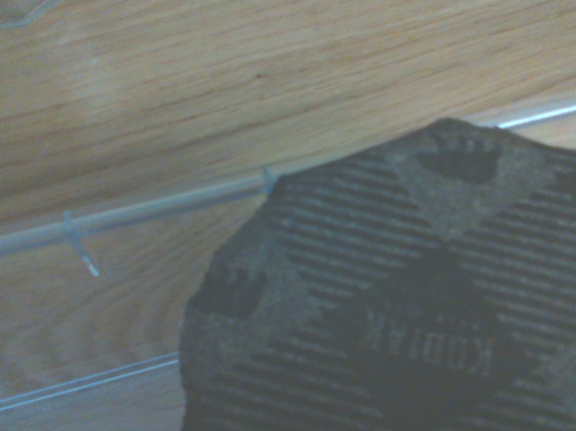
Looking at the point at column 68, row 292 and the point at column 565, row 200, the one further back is the point at column 68, row 292.
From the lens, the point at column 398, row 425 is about 95 mm away.
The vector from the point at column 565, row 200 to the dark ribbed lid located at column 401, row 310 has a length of 36 mm.
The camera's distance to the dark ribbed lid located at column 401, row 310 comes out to 102 mm.
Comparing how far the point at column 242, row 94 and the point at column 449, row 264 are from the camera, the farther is the point at column 242, row 94.
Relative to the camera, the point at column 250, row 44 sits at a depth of 224 mm.
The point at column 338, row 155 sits 209 mm from the camera.
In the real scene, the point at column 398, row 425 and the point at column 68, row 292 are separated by 127 mm, point to point.
